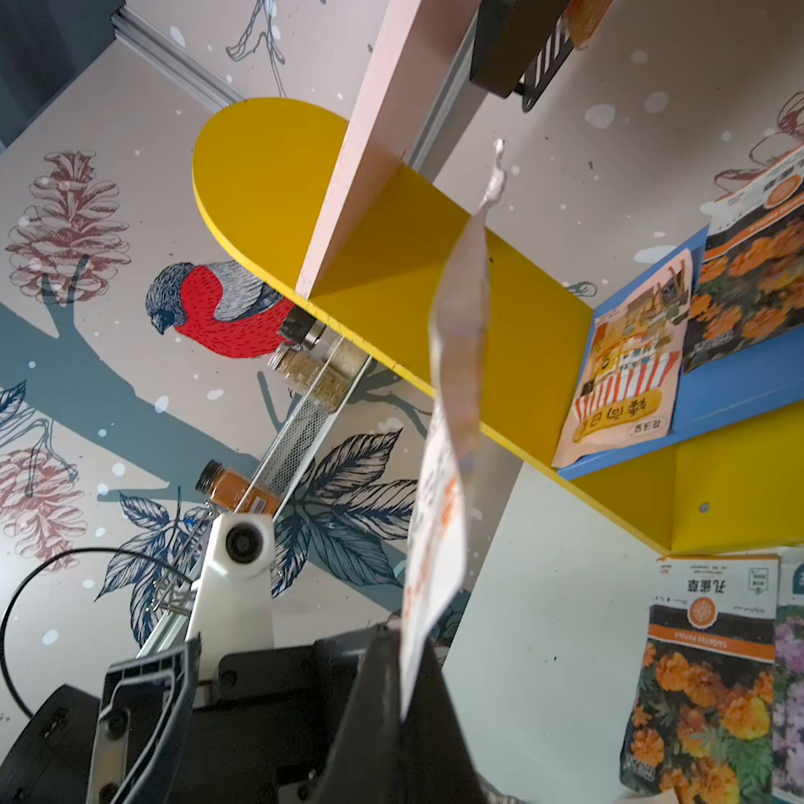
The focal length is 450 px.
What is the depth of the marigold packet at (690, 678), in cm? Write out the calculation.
Real span ~ 9.5 cm
Edges: (640, 677), (772, 681)
Span in pixels = sqrt((772 - 640)**2 + (681 - 677)**2) = 132 px
Distance from the camera = focal length * real span / span in pixels = 450 * 9.5 / 132 = 32.4 cm
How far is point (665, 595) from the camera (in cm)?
39.7
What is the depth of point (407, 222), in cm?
42.9
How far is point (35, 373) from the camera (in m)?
0.64
